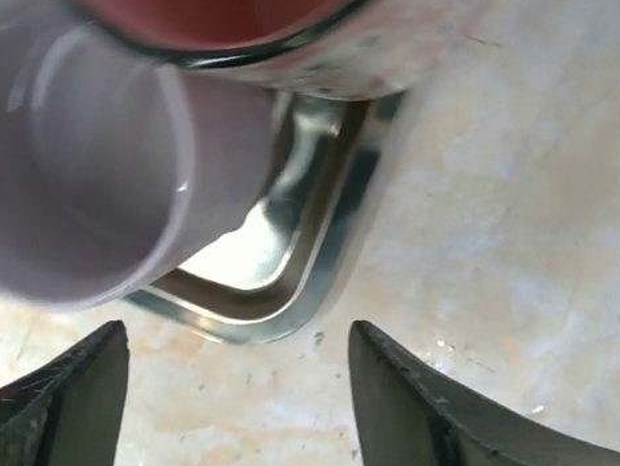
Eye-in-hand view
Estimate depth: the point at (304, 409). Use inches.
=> 10.0 inches.
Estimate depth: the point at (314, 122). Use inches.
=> 8.8 inches.
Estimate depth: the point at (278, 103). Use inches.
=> 8.7 inches.
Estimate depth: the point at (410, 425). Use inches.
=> 3.7 inches.
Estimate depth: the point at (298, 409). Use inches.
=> 10.0 inches.
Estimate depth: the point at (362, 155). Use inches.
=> 8.7 inches.
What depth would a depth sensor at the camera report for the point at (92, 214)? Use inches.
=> 8.8 inches.
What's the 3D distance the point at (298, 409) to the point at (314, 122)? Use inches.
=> 4.9 inches.
